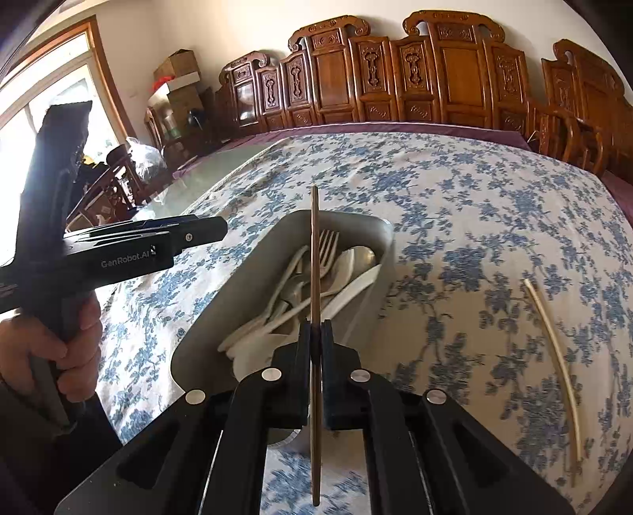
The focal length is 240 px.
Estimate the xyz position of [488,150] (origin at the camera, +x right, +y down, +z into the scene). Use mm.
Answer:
(393, -265, 401)

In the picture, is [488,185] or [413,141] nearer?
[488,185]

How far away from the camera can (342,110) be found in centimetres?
115.2

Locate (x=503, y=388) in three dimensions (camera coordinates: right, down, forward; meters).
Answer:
(0.145, 0.093, 0.129)

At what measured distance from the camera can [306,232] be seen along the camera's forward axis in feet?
0.901

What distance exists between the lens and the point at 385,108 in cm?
103.0

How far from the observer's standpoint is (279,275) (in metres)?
0.264

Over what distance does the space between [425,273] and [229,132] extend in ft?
6.482

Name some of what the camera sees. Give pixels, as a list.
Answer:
- brown chopstick (315, 254)
- pale chopstick (555, 346)

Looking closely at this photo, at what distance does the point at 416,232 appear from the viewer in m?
0.273

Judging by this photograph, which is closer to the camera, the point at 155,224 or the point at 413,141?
the point at 155,224

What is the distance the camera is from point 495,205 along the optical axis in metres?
0.272

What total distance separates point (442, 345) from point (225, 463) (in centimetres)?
18.4

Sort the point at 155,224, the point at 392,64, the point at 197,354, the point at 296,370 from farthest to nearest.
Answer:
the point at 392,64
the point at 197,354
the point at 155,224
the point at 296,370

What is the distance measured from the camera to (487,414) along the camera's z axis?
0.121m

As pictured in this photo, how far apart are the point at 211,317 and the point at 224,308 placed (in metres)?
0.015

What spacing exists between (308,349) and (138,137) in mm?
2360

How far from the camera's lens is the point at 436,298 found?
0.204 metres
